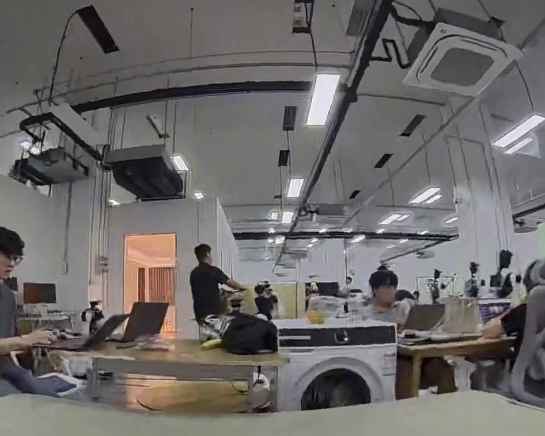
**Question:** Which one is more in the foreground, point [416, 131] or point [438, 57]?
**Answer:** point [438, 57]

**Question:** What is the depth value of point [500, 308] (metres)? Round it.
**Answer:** 1.8

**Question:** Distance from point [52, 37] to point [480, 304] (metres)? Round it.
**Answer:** 6.5

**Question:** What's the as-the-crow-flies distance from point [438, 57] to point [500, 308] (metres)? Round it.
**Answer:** 2.5

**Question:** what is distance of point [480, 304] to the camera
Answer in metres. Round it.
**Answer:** 1.8

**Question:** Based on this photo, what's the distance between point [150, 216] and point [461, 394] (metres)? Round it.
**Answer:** 6.4

